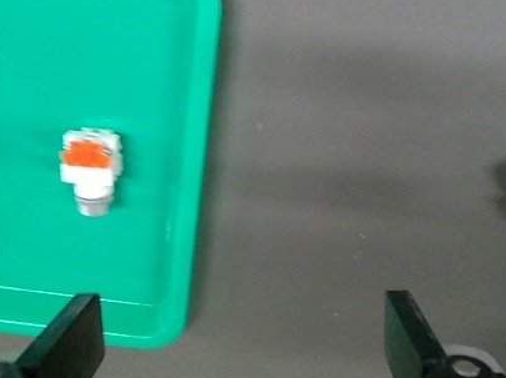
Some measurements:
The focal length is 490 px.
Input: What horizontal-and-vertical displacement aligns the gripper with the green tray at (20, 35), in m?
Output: Left: 0.175 meters, up: 0.122 meters
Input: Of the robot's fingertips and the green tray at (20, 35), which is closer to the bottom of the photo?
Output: The robot's fingertips
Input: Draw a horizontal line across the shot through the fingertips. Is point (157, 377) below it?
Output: Yes
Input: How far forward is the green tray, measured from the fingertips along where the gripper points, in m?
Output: Approx. 0.195 meters
